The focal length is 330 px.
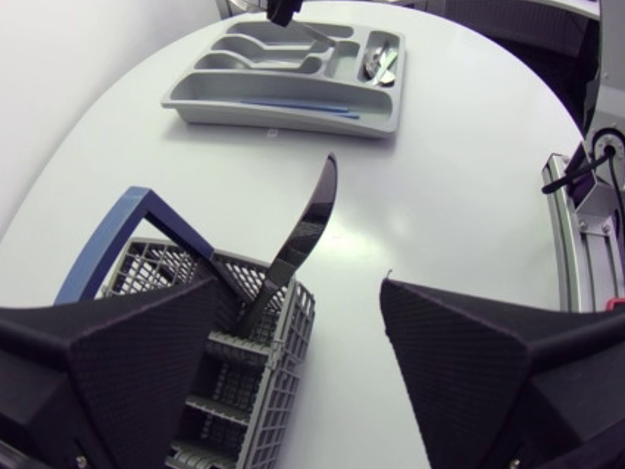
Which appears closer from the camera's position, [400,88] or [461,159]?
[461,159]

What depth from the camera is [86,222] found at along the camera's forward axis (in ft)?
1.398

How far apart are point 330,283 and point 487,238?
186 mm

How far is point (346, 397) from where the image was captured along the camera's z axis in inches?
11.22

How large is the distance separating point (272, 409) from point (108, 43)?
2.808 ft

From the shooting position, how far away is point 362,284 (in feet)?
1.115

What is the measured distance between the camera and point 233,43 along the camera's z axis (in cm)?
55.5

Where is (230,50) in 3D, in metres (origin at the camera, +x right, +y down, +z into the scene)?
(-0.161, -0.358, 0.568)

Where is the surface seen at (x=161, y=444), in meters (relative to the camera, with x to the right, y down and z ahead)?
(-0.037, 0.054, 0.066)

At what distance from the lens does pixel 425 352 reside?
0.252 ft

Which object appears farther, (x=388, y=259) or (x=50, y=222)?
(x=50, y=222)

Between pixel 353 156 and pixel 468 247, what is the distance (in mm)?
188

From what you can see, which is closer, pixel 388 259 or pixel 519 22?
pixel 388 259

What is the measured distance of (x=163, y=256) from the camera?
24.7 centimetres

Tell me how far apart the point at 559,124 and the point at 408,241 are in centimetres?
36.0

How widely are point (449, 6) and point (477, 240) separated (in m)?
1.995

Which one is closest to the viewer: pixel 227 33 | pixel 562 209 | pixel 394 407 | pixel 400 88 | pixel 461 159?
pixel 394 407

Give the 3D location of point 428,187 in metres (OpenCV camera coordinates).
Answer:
(0.143, -0.055, 0.389)

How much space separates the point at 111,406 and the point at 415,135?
0.457 meters

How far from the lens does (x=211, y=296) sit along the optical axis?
9.6 cm

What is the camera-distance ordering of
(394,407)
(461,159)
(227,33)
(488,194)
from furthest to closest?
(227,33) > (461,159) > (488,194) > (394,407)

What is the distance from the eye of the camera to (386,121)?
449mm

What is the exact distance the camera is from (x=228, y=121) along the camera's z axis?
0.474 meters
